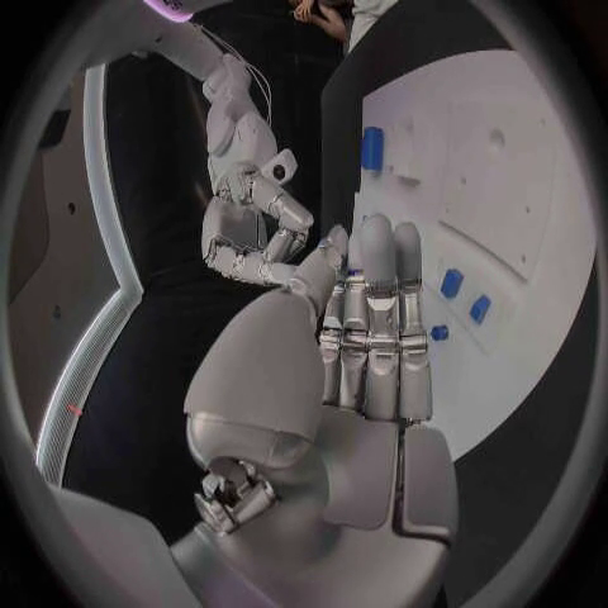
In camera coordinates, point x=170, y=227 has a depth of 1.136 m.
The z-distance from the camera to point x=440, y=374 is 0.170 m.
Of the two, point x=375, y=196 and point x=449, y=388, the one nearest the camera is point x=449, y=388.
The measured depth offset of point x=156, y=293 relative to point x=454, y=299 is 1.265 m.
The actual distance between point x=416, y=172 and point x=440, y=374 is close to 0.218 m.
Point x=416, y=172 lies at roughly 0.176 m from the camera.
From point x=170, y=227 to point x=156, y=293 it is 0.675 m.
